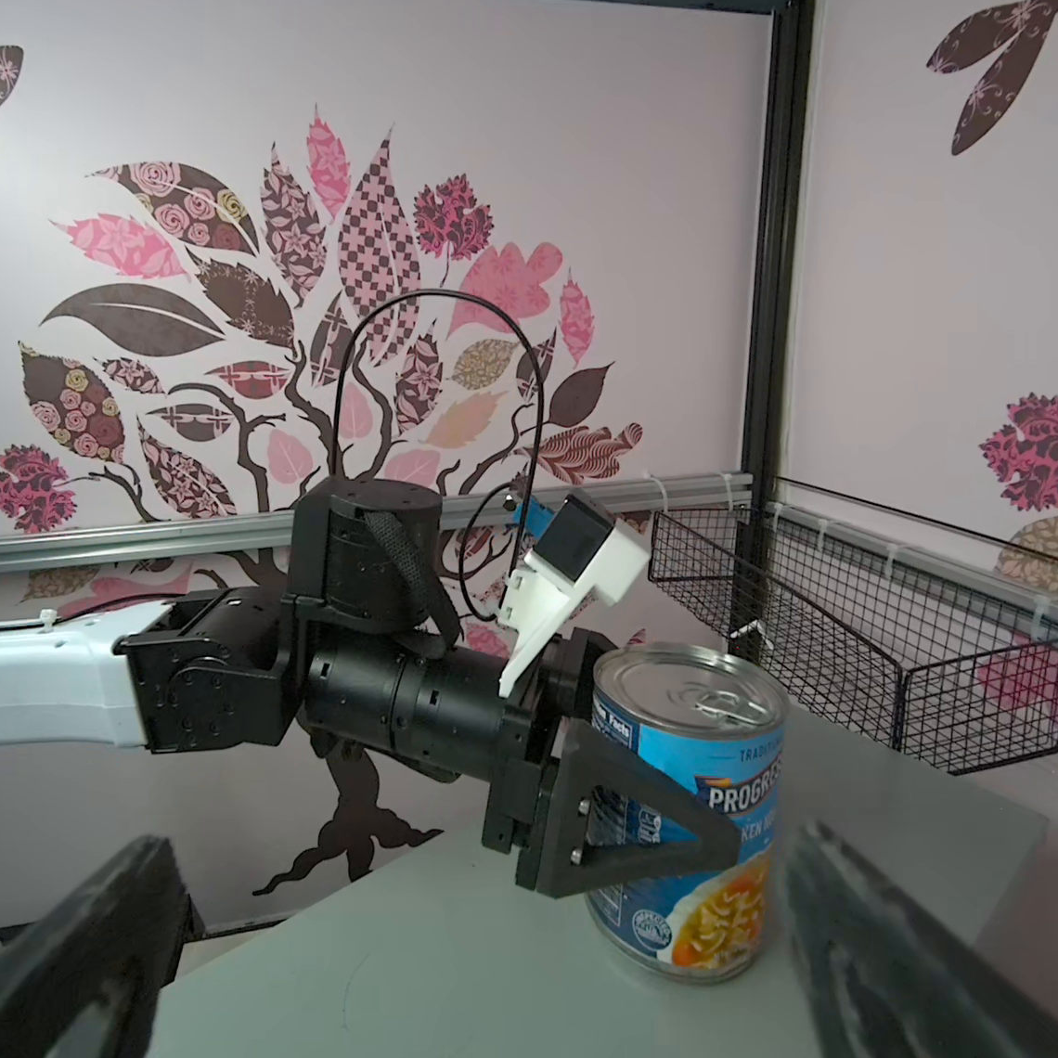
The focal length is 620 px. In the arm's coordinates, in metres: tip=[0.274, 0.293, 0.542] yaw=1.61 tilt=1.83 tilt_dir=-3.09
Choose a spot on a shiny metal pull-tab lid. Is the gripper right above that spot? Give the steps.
Shiny metal pull-tab lid: at (690, 693)
Where the gripper would land: below the image
Gap right in the image ≈ 0.099 m
Gap up in the image ≈ 0.168 m
Image right, in the arm's axes = (cos(yaw), sin(yaw)) = (cos(1.61), sin(1.61)) = (-0.039, 0.999)
Image up, in the arm's axes = (-sin(yaw), cos(yaw)) = (-0.999, -0.039)
Move = gap right * image right + gap up * image up = 0.099 * (-0.039, 0.999) + 0.168 * (-0.999, -0.039) = (-0.172, 0.092) m
New position = tip + move = (0.274, 0.293) + (-0.172, 0.092) = (0.102, 0.385) m
Distance to move = sqrt((-0.172)^2 + 0.092^2) = 0.195 m
Lined up (within 0.02 m)? 0.195 >= 0.02, so no
